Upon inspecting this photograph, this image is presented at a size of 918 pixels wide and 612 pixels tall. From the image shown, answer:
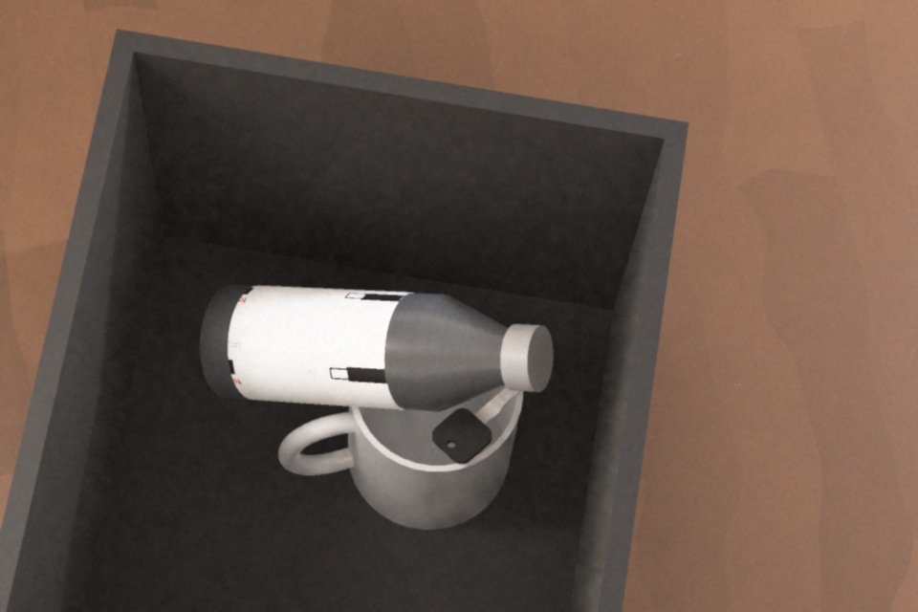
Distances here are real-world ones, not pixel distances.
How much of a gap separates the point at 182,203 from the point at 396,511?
0.19 metres

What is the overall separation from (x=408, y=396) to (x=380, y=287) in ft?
0.63

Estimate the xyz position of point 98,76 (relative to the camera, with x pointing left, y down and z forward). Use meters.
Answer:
(0.195, -0.124, 1.366)

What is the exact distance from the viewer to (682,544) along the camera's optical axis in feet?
4.23

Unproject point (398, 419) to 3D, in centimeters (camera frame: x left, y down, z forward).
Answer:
(3.1, 5.8, 129.7)

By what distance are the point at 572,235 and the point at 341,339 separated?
0.506 feet

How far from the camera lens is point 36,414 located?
1.07 meters

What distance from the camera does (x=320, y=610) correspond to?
126.3 centimetres

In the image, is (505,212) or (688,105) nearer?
(505,212)

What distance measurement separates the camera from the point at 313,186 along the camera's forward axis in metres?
1.24

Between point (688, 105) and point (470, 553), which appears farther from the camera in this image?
point (688, 105)

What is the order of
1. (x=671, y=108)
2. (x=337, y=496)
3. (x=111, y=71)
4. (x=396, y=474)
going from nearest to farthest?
(x=111, y=71), (x=396, y=474), (x=337, y=496), (x=671, y=108)

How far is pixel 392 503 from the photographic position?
1253 mm

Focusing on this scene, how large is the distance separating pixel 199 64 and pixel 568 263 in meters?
0.24

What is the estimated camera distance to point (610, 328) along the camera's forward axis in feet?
4.34

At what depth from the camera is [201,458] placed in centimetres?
128.8

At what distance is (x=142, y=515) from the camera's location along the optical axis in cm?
127.6
